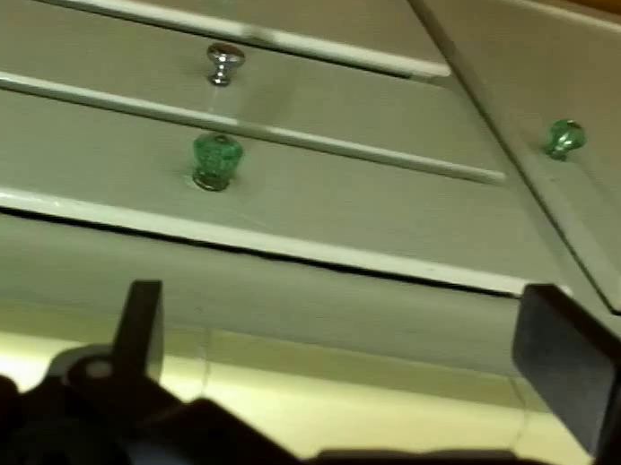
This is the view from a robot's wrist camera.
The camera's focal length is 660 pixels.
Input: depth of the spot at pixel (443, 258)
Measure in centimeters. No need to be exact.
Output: 41 cm
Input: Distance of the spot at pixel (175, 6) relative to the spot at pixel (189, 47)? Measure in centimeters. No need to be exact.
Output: 7 cm
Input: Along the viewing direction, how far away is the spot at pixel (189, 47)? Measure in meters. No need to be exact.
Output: 0.55 m
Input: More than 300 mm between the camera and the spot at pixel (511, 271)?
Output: yes
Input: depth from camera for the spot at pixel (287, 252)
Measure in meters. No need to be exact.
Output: 0.38 m
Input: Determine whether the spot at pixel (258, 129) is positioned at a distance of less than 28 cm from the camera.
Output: no
